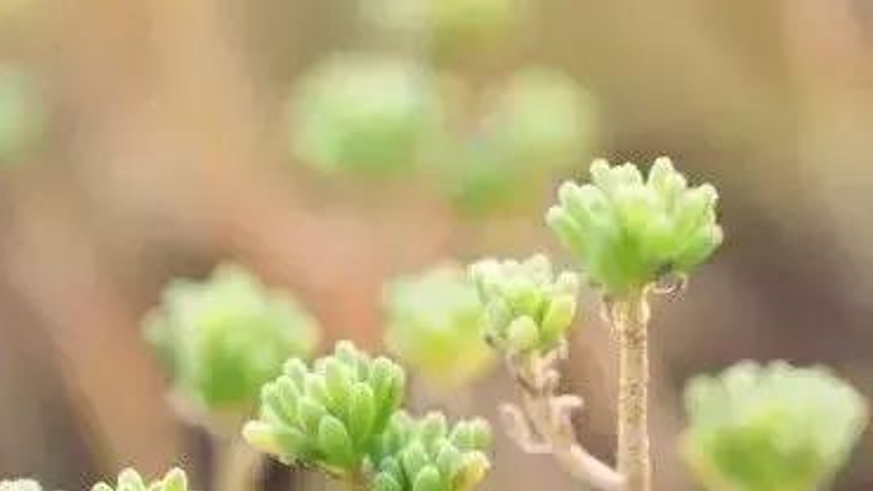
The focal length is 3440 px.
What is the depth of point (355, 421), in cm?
23.8
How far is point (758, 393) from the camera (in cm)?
22.5
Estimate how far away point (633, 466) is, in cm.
23.5
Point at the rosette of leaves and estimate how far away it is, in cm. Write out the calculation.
Location: (770, 435)
Edge pixels: (685, 454), (867, 411)
Span in the image = √((867 - 685)² + (454 - 411)²) = 187 px
Physical span ≈ 1.2 cm
Depth = focal length · physical span / span in the image = 3440 · 1.2 / 187 = 22.1 cm
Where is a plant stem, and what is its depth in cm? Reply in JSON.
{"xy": [635, 447], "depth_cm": 23.5}
